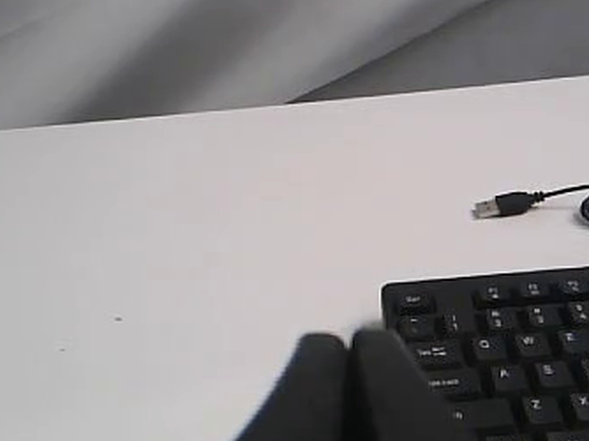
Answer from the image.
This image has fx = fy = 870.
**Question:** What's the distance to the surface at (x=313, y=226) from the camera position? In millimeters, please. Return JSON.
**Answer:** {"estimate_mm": 515}

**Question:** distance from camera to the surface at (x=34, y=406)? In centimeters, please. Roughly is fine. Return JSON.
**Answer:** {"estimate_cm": 39}

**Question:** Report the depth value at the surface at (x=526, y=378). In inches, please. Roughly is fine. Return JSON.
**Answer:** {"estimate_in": 14}

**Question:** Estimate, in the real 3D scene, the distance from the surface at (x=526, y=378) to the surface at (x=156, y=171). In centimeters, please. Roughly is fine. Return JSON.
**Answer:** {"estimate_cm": 30}

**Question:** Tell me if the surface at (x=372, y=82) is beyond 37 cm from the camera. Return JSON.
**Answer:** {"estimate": true}

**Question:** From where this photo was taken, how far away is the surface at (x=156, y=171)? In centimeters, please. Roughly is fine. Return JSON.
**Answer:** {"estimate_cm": 57}

